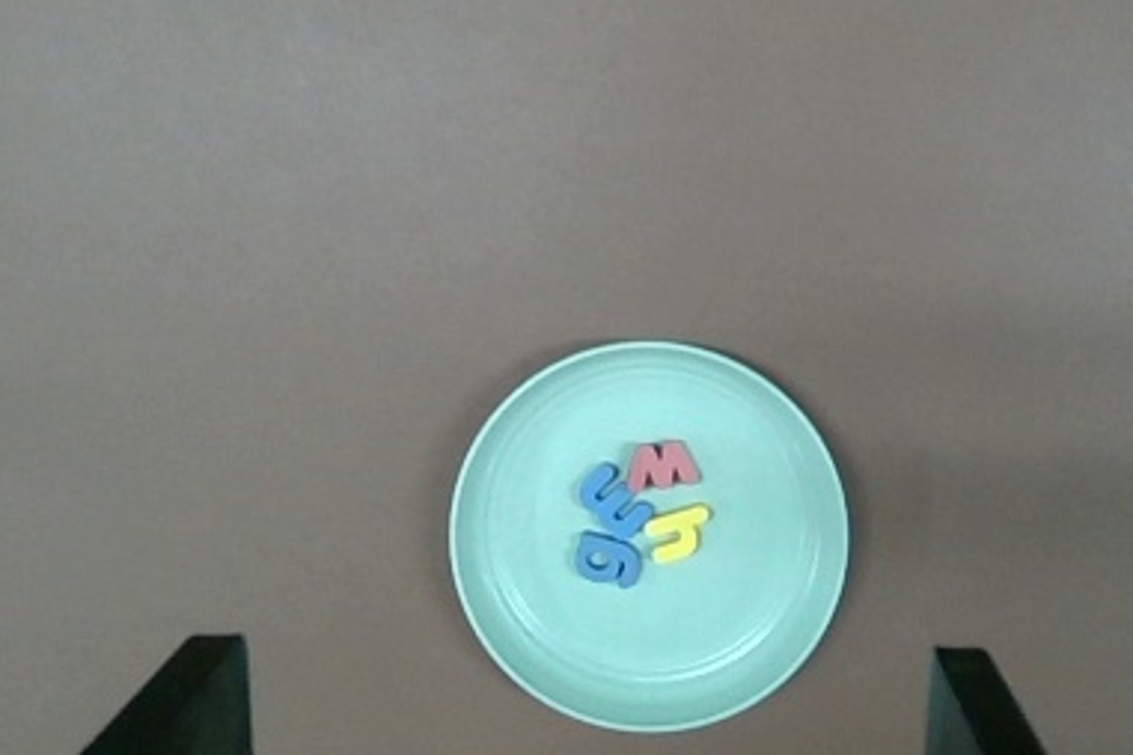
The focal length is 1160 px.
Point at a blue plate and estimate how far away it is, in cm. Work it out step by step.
Position in the image: (664, 625)
Edge pixels: (450, 536), (846, 536)
Span in pixels = 846 - 450 = 396 px
Physical span ≈ 19.9 cm
Distance = focal length · physical span / span in pixels = 1160 · 19.9 / 396 = 58.3 cm
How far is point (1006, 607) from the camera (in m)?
0.603
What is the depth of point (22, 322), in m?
0.599
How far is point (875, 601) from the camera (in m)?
0.604
